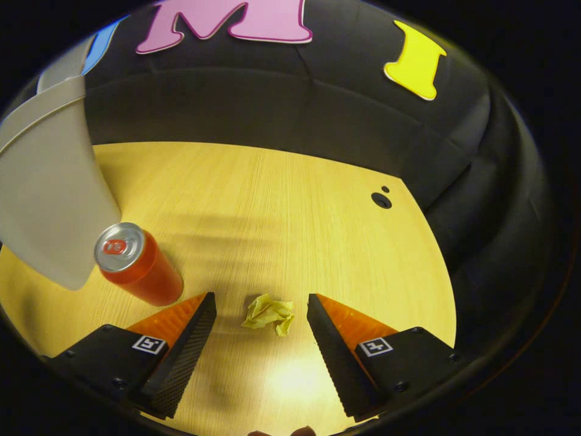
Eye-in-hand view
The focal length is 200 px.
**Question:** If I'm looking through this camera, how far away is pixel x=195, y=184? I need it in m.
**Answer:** 0.307 m

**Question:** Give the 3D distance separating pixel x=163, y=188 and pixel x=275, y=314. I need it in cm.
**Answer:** 29.4 cm

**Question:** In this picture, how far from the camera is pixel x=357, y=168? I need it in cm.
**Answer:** 49.4 cm

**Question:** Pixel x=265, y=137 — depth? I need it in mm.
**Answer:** 415 mm

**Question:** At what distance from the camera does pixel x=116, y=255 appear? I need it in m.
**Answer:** 0.095 m

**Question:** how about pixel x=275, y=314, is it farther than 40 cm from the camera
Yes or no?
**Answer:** no

